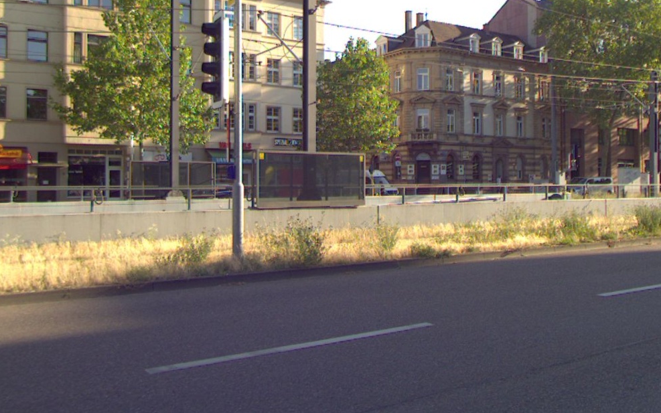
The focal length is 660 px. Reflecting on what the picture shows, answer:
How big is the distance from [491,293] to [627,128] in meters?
79.9

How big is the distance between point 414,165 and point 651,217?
4574cm

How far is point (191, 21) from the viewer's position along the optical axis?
44004mm

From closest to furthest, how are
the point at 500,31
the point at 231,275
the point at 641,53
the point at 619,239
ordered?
the point at 231,275 < the point at 619,239 < the point at 641,53 < the point at 500,31

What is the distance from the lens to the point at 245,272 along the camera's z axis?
29.2ft

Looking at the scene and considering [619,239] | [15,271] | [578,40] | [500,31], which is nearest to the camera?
[15,271]

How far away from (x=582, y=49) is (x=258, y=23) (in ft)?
98.4

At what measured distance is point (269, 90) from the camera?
4775cm

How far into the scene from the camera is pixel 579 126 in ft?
241

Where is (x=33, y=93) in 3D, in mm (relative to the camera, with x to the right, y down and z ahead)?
(-17746, -6510, 38490)

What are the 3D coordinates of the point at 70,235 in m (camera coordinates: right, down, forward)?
(-4.82, 0.51, 12.11)

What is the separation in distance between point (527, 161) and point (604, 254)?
5863 centimetres

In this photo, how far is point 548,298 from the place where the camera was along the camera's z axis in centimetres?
789

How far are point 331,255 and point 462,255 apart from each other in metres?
2.60

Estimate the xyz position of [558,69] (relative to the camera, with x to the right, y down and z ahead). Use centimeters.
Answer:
(2021, -1166, 5858)

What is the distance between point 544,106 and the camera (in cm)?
6891

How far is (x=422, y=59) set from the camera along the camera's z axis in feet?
198

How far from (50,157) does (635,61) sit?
4683 centimetres

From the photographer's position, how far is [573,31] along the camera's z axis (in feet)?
197

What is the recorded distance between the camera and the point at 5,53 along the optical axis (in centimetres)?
3728

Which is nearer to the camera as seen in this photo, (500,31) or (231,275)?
(231,275)

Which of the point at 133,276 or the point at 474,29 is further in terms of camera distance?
the point at 474,29

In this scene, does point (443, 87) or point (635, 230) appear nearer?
point (635, 230)
